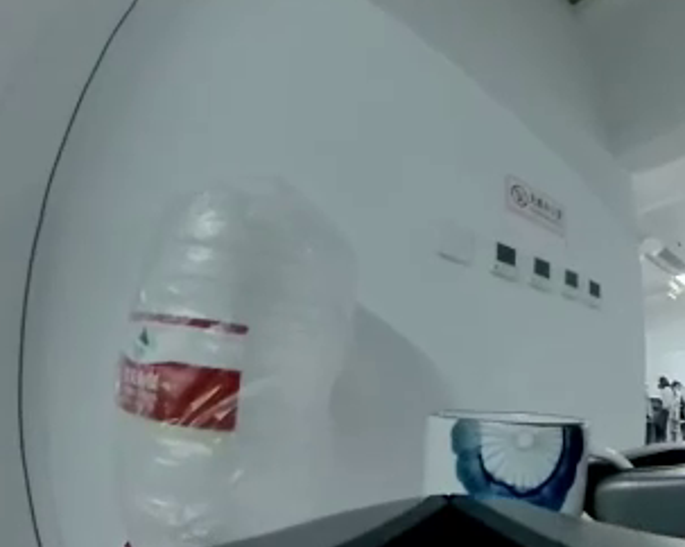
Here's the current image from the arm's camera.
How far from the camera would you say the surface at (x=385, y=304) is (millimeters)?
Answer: 665 mm
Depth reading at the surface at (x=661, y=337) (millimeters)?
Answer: 3671 mm
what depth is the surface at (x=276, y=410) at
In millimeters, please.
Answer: 346 mm
